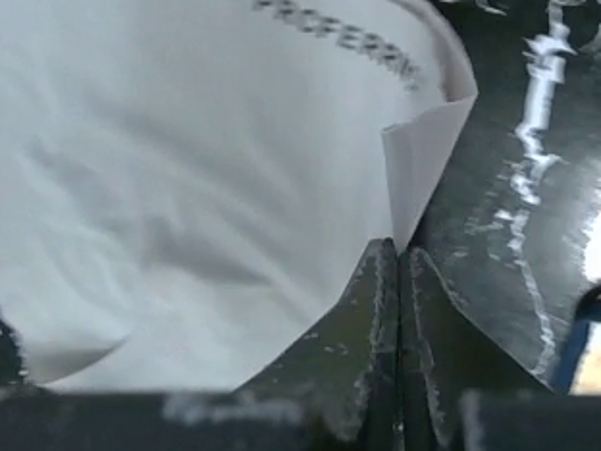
The distance from the camera to the surface at column 130, row 174 is thirty centimetres.
The distance from the camera to the surface at column 205, row 159 is twenty-nine centimetres.
The distance from the camera to the surface at column 49, row 282 is thirty-four centimetres.
The distance from the camera to the surface at column 249, row 182 is twenty-eight centimetres.
The distance from the camera to the surface at column 484, row 110 is twenty-four centimetres.
The distance from the camera to the surface at column 261, row 448 is three centimetres.
Looking through the camera, the surface at column 501, row 168 is about twenty-four centimetres away.
